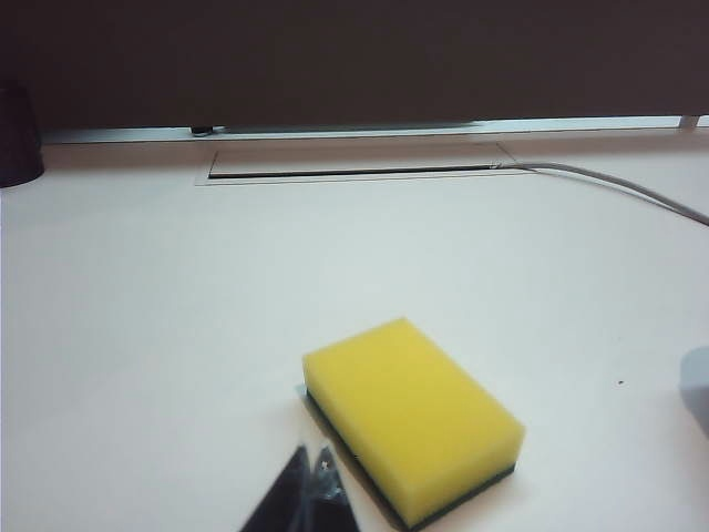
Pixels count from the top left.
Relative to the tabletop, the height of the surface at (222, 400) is 0 millimeters.
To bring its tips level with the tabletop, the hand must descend 145 millimeters.
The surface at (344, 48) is 119 millimeters above the tabletop.
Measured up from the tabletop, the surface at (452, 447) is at 31 millimeters.
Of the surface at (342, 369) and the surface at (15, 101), the surface at (15, 101) is higher.
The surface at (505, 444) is 29 millimeters above the tabletop.
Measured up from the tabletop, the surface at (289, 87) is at 73 millimeters.
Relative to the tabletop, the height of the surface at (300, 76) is 87 millimeters.
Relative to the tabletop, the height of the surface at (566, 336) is 0 millimeters.
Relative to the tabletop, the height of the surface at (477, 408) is 32 millimeters.
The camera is 228 millimeters above the tabletop.
